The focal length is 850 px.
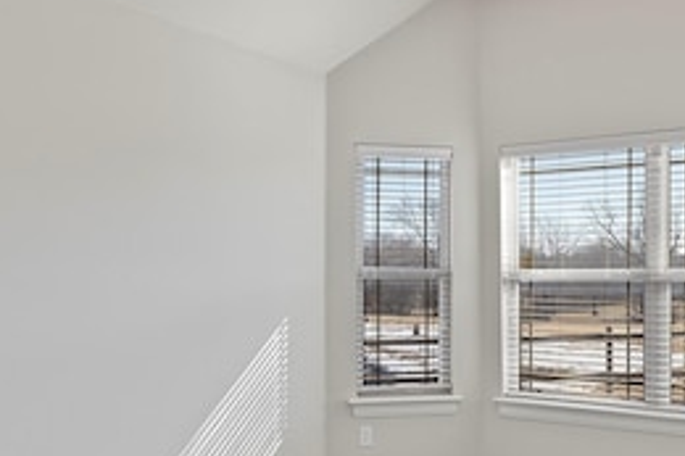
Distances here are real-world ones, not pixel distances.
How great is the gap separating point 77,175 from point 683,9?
3.02 meters

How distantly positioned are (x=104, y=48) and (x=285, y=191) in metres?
1.27

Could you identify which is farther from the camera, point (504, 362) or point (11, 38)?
point (504, 362)

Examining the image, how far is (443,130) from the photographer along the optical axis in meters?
4.93

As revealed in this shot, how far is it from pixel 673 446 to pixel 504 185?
1.73 metres

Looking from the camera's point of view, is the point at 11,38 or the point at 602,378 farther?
the point at 602,378

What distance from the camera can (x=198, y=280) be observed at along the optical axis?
4.10m

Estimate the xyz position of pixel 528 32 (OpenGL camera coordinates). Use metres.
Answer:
(1.07, 1.10, -4.79)

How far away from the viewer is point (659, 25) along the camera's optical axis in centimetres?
431

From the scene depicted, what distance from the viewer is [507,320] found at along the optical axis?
4.88 m

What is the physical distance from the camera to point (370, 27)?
4735mm

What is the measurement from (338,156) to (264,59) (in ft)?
2.34

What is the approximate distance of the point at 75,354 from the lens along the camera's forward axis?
3.54 meters

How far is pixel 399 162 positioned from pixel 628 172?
4.29 feet

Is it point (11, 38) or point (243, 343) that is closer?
point (11, 38)

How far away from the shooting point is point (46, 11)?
3480mm

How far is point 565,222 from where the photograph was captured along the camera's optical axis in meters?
4.73

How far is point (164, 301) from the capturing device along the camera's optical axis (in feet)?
12.9

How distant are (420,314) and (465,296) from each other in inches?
11.2

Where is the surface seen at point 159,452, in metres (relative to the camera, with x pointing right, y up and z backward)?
(-0.80, -1.01, -3.87)

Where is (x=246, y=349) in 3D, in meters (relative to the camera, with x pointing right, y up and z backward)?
(-0.47, -0.62, -4.33)
